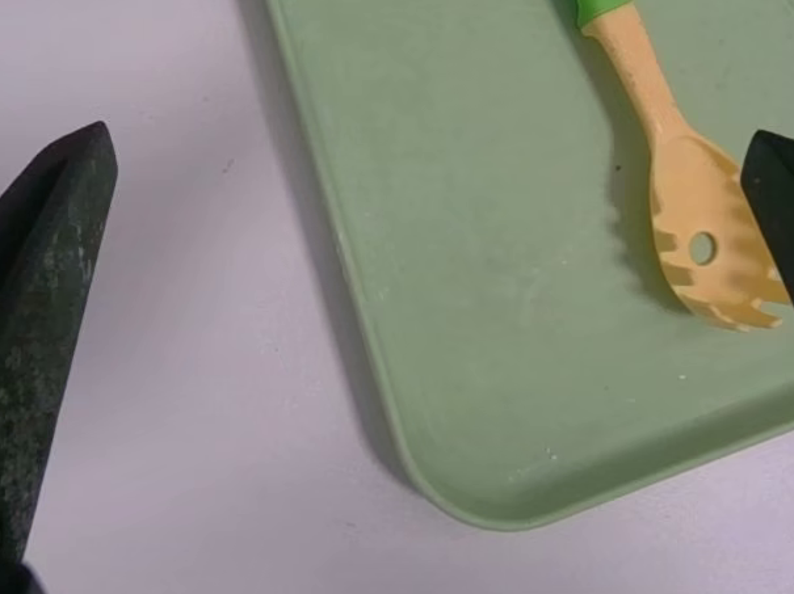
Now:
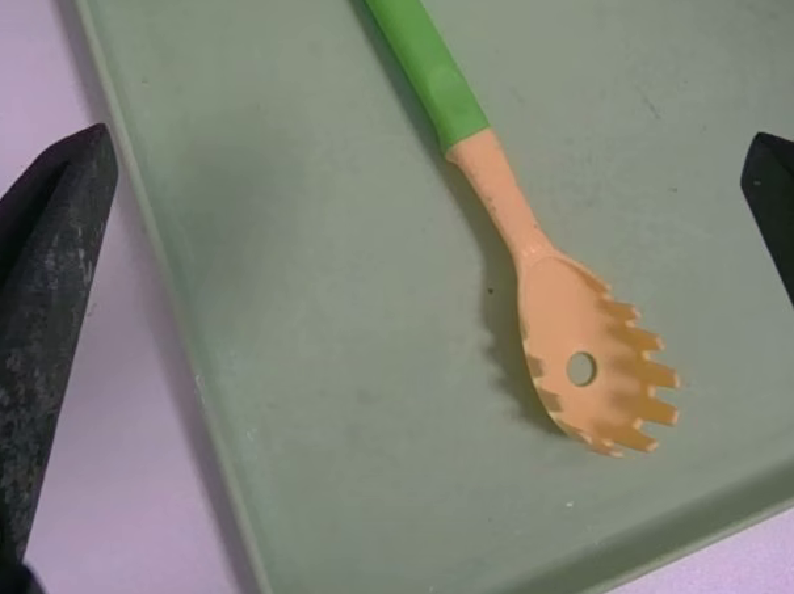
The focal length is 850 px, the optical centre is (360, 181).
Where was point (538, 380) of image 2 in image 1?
[666, 255]
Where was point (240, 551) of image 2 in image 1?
[369, 404]
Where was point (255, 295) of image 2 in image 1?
[390, 159]
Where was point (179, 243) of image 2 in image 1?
[316, 103]
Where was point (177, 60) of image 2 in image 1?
out of view
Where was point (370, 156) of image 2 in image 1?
[507, 26]
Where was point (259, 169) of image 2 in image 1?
[397, 33]
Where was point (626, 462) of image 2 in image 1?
[739, 340]
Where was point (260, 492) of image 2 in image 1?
[390, 349]
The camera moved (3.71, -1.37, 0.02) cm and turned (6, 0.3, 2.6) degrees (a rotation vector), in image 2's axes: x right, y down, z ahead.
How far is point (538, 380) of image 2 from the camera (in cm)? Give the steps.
In image 1: (666, 255)
Lens distortion: small
Corrected for the turn = (666, 255) rotated by (-6, -0.3, -2.6) degrees = (670, 331)
Shift in x = 670 - 538 = 132 px
Pixels from centre = 670 - 360 = 310 px
Depth = (focal length × move right - pixels from centre × move ahead) / shift = (850 × 3.71 - 310 × 0.02) / 132 = (3153.5 - 6.2) / 132 = 3147.3 / 132 = 23.8 cm
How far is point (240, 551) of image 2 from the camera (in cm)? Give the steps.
In image 1: (369, 404)
Lens distortion: small
Corrected for the turn = (369, 404) rotated by (-6, -0.3, -2.6) degrees = (377, 502)
Shift in x = 377 - 240 = 137 px
Pixels from centre = 377 - 360 = 17 px
Depth = (focal length × move right - pixels from centre × move ahead) / shift = (850 × 3.71 - 17 × 0.02) / 137 = (3153.5 - 0.34) / 137 = 3153.16 / 137 = 23.0 cm
